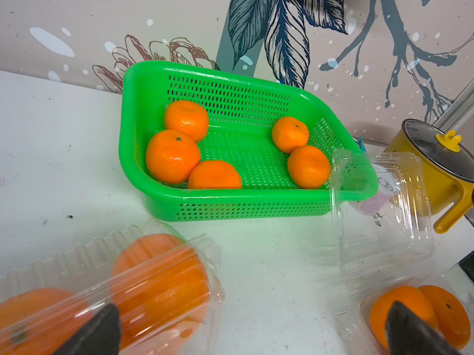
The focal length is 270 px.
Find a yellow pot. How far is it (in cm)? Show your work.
Pixel: (453, 172)
Edges: (408, 119), (466, 212)
Apparent span = sqrt((466 - 408)^2 + (212 - 119)^2) = 110 px
True span ≈ 19.7 cm
Distance from the camera = focal length * true span / apparent span = 270 * 19.7 / 110 = 48.4 cm
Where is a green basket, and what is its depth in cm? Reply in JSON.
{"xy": [245, 102], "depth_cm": 52.2}
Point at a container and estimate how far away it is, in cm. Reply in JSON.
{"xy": [166, 345], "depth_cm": 17.1}
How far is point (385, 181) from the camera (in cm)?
49.8
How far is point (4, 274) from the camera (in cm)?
26.0
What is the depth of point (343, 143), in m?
0.484
